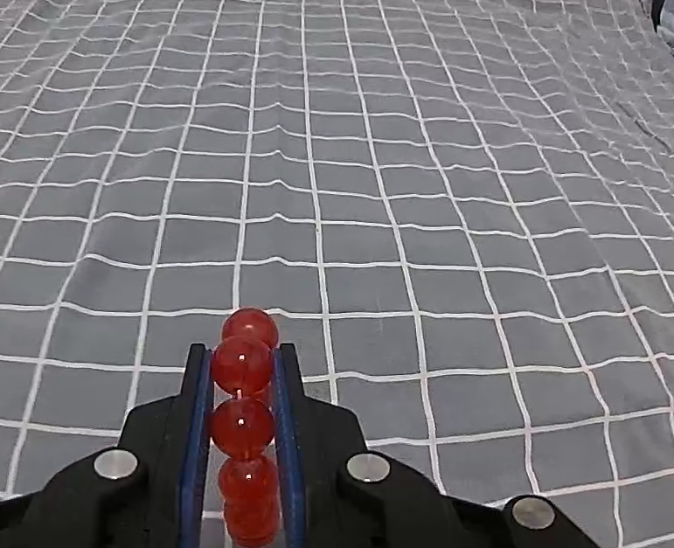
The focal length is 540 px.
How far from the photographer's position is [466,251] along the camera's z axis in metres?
0.341

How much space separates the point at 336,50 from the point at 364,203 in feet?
0.823

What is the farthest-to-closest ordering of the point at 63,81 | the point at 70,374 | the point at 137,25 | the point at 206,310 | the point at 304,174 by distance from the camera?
the point at 137,25
the point at 63,81
the point at 304,174
the point at 206,310
the point at 70,374

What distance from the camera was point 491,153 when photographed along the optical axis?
1.406 ft

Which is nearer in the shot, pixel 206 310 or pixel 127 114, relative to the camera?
pixel 206 310

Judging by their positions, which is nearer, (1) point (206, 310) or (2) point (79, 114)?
(1) point (206, 310)

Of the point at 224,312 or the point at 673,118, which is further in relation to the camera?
the point at 673,118

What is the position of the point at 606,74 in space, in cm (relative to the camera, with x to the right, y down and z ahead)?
(35.3, -24.0, 59.4)

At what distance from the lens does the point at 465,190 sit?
389mm

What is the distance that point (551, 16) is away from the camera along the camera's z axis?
0.681 metres

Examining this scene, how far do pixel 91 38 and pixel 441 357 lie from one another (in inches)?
19.27

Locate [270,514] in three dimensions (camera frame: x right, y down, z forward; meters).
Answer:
(-0.014, 0.057, 0.117)

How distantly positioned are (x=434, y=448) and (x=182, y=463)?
0.199m

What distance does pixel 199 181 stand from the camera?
355 mm

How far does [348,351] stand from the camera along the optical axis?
281 mm

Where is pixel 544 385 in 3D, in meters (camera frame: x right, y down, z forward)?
(0.115, 0.062, 0.277)

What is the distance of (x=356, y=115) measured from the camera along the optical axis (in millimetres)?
449

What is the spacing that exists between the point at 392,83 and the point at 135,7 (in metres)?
0.333

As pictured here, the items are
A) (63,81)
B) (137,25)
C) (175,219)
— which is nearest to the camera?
(175,219)

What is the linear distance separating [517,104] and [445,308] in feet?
0.956

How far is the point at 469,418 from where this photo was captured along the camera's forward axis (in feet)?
0.865

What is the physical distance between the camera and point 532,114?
488 mm

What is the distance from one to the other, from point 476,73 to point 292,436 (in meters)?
0.530
